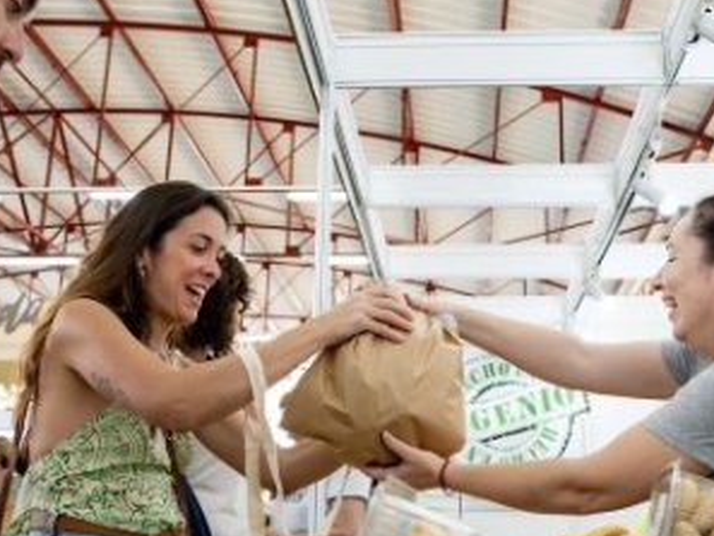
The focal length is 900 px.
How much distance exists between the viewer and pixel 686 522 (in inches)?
44.1

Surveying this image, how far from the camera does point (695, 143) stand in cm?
1016

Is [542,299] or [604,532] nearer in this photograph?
[604,532]

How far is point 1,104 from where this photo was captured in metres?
12.8

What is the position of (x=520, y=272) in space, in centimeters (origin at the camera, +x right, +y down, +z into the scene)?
(82, 3, 446)

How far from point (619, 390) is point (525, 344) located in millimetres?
276

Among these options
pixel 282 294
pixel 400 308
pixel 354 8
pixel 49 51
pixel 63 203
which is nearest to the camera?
pixel 400 308

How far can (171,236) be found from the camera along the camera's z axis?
1850 millimetres

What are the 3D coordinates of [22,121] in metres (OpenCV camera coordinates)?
(-4.79, -2.10, 13.49)

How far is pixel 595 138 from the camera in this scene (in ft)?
35.1

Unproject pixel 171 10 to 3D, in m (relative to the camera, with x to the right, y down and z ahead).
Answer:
(-2.02, -2.83, 10.27)

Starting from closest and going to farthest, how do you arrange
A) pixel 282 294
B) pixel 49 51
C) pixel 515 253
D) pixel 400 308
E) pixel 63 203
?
pixel 400 308 < pixel 515 253 < pixel 49 51 < pixel 63 203 < pixel 282 294

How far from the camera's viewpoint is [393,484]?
1.10 metres

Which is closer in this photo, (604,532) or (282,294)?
(604,532)

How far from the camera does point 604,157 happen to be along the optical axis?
442 inches

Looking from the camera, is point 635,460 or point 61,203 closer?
point 635,460

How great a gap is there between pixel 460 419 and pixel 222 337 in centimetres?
108

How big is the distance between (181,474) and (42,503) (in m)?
0.28

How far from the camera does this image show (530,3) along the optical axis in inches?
335

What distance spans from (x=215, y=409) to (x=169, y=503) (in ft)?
0.86

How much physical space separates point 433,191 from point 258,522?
8.23ft

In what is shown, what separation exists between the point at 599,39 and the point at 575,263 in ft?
5.87

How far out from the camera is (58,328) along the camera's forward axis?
1.66 meters
